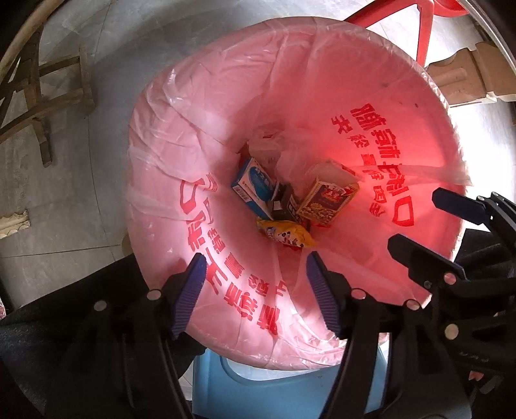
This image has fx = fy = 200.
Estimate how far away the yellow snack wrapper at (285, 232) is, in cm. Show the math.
Actual span ≈ 3.5 cm
Edges: (282, 243), (289, 220)
Apparent span = √((289 - 282)² + (243 - 220)²) = 24 px
Distance from the camera = focal length × actual span / apparent span = 200 × 3.5 / 24 = 29.2 cm
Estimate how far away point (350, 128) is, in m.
0.20
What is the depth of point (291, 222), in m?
0.28
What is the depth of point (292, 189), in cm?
28.9
